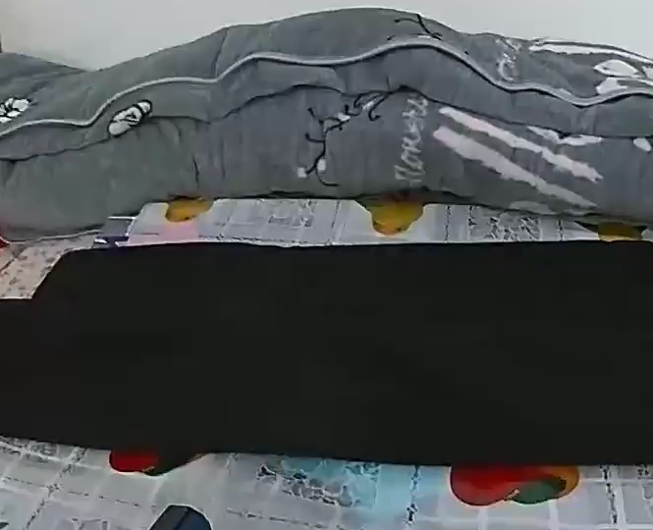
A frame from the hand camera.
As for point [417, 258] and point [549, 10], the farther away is point [549, 10].
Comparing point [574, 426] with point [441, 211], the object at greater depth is point [441, 211].
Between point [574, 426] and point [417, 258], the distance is 26.4 centimetres.
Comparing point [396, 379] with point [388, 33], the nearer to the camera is point [396, 379].
